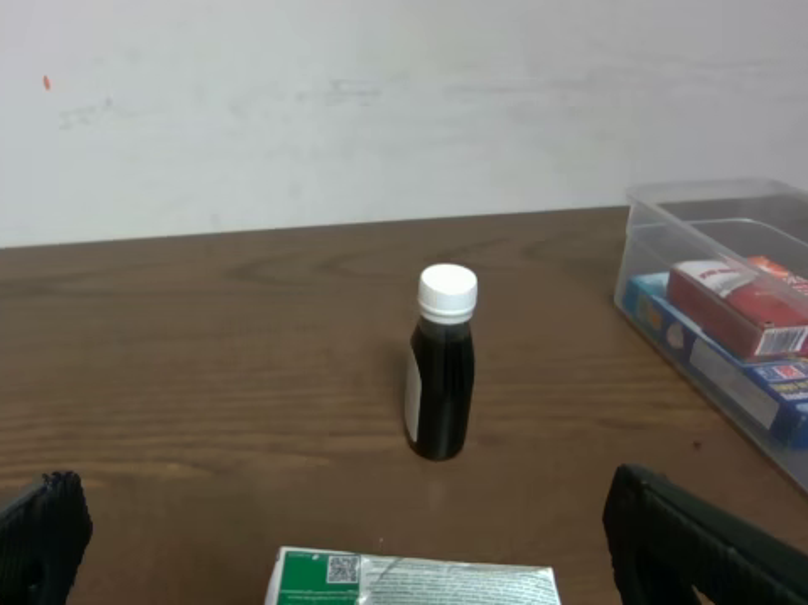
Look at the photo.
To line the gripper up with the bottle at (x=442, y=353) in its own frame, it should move 5.8 cm right and 7.9 cm down.
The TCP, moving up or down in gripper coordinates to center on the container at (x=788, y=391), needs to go 10.3 cm down.
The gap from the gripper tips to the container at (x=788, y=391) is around 32.3 cm.
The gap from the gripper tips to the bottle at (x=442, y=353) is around 20.3 cm.
